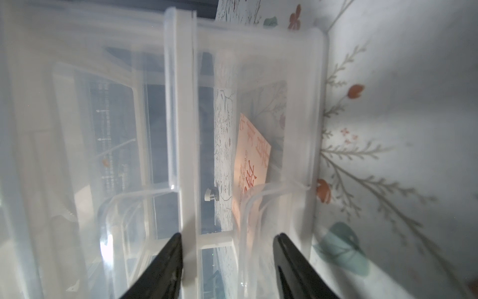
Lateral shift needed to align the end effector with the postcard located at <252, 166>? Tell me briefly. Looks like 20 mm to the right.
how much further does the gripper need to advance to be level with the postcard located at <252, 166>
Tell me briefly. Around 81 mm to go.
